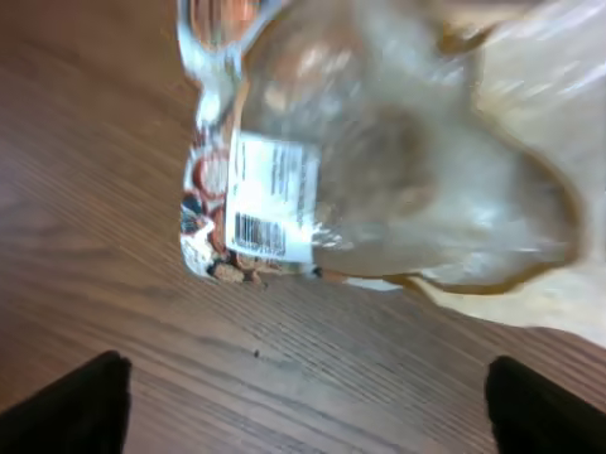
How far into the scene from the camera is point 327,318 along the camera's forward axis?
0.200 metres

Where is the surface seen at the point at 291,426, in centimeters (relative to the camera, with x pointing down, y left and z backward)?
(10.4, 0.6, -21.4)

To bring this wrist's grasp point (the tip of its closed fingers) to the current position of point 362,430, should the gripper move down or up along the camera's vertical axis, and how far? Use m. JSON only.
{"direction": "down", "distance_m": 0.067}

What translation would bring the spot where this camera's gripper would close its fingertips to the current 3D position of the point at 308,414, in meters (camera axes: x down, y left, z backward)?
(0.062, 0.000, -0.115)

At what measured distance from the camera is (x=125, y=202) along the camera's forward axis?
225mm

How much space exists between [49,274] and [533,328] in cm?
26.1

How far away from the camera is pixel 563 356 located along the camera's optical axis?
0.560 ft

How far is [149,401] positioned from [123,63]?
0.187m

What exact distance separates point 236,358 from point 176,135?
0.120 meters

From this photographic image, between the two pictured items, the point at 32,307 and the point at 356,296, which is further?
the point at 32,307

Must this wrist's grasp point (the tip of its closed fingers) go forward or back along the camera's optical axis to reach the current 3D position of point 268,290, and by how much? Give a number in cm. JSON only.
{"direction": "forward", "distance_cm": 11.2}

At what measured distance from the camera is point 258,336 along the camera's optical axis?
213 millimetres

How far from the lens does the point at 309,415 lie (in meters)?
0.210

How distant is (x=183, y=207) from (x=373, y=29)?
0.106m

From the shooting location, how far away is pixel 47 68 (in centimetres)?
22.8

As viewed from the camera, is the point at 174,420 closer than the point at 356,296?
No

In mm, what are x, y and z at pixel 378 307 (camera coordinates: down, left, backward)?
(38, -36, -192)

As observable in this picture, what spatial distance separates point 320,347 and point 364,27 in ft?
0.481

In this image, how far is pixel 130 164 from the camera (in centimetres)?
22.1

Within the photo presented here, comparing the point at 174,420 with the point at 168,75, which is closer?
the point at 168,75

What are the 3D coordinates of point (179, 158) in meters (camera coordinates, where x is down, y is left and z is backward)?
(-0.035, 0.063, -0.212)

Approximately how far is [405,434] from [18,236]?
246mm

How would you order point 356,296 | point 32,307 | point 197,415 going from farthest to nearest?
point 32,307, point 197,415, point 356,296

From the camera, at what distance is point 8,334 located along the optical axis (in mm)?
264

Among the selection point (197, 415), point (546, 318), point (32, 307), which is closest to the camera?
point (546, 318)

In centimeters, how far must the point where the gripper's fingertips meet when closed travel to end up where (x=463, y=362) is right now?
11.6

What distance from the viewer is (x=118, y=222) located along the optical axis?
228 mm
